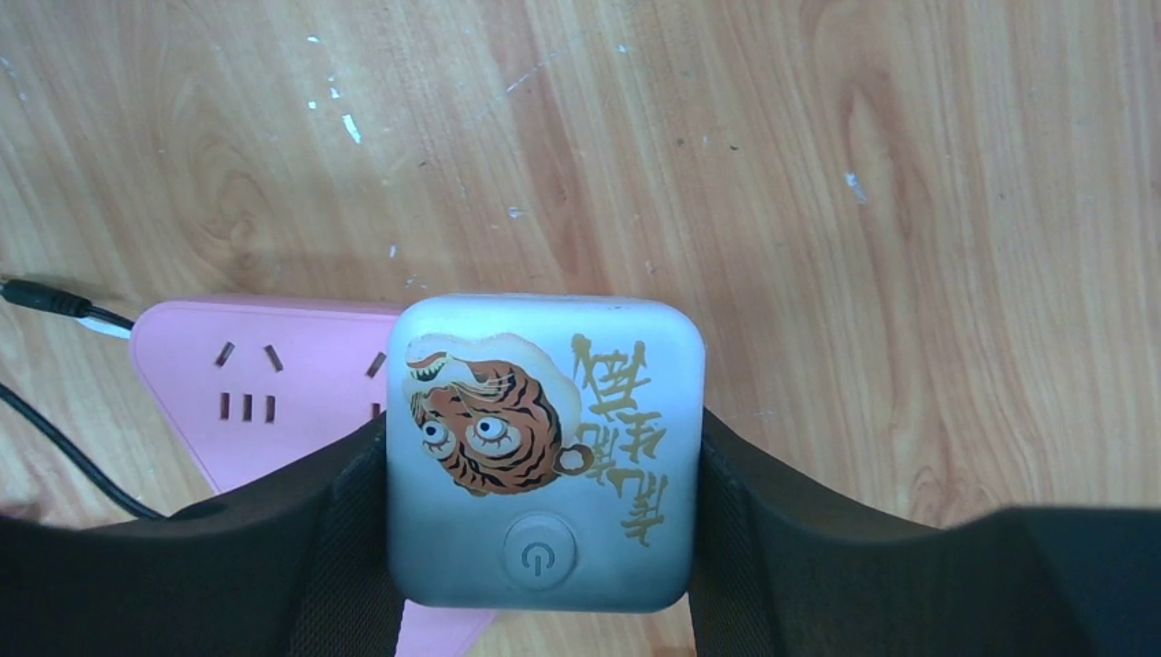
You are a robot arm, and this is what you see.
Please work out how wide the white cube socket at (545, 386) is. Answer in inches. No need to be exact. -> 2 in
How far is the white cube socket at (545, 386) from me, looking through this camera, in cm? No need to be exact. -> 11 cm
